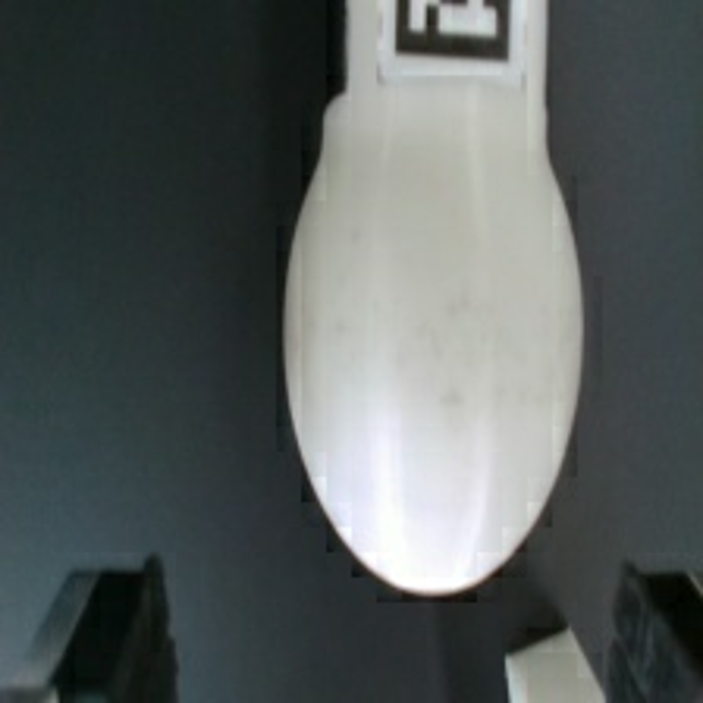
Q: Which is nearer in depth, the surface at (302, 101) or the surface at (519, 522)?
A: The surface at (519, 522)
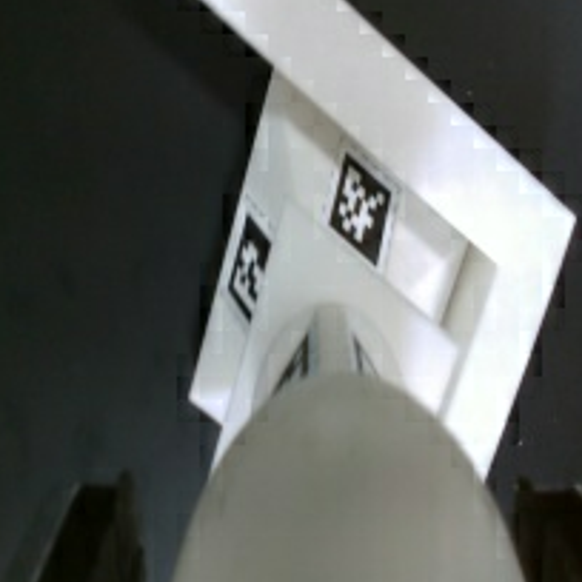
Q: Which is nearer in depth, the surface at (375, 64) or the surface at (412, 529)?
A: The surface at (412, 529)
